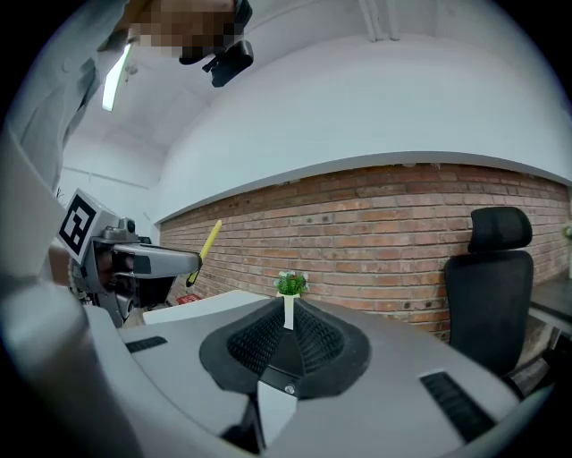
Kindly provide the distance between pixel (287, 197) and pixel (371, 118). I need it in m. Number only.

0.627

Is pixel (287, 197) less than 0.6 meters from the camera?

no

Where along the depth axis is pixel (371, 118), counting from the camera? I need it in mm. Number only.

480

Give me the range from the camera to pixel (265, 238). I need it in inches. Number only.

34.2

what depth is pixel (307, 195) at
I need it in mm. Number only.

762

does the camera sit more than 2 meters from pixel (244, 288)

no

